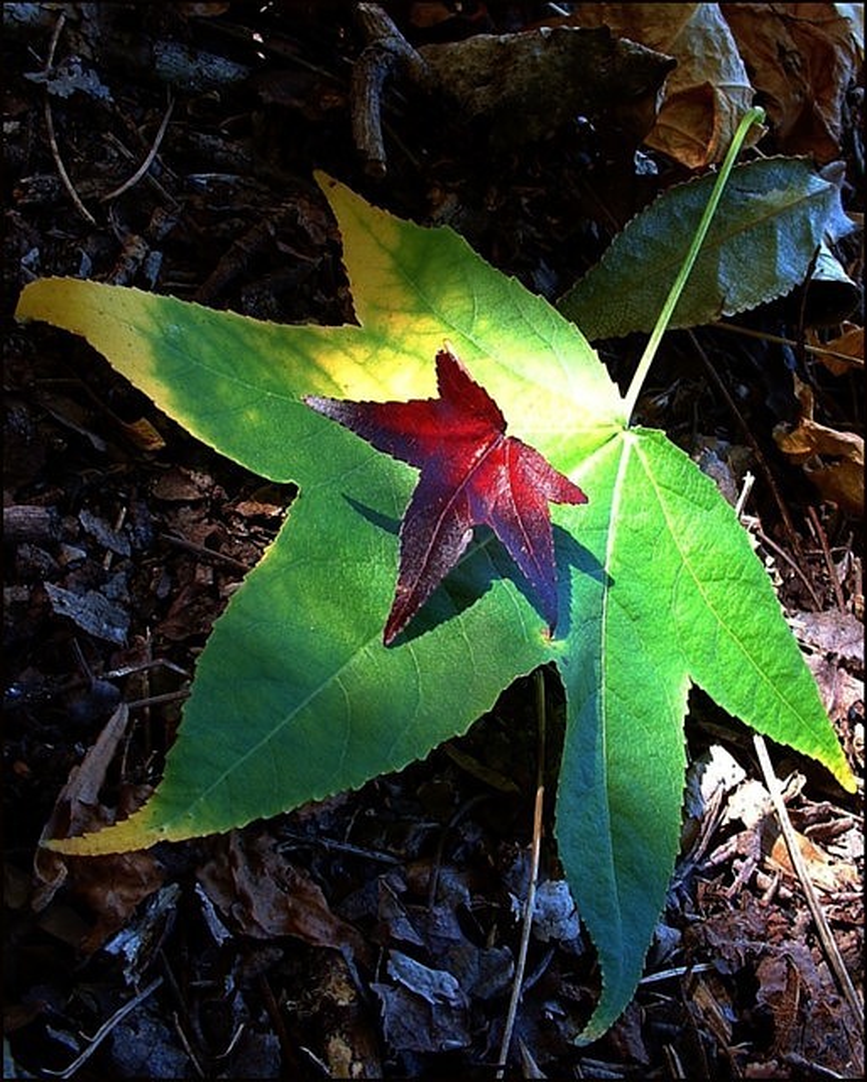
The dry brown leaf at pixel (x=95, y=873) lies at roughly 223 millimeters from the camera.
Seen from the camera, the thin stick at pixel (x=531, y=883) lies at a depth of 248 millimeters.
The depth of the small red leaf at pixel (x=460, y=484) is 219 millimeters.
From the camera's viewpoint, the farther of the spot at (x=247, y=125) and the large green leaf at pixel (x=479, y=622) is the spot at (x=247, y=125).
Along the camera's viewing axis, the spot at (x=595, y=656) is 236 millimeters out.
